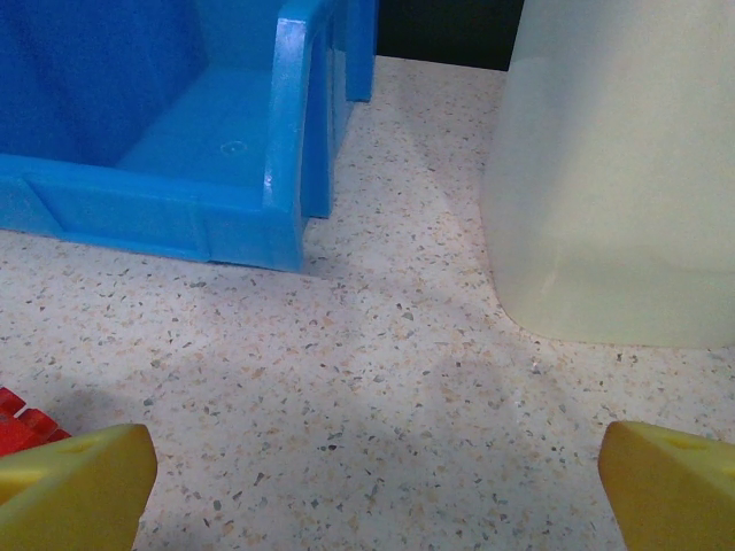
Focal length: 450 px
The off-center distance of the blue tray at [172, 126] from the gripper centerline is 135 millimetres left.
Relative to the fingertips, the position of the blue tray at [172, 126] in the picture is higher.
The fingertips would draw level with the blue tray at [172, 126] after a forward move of 247 millimetres.
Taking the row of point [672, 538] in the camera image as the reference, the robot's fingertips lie above it.
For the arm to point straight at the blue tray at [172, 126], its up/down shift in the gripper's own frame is 32 millimetres up.
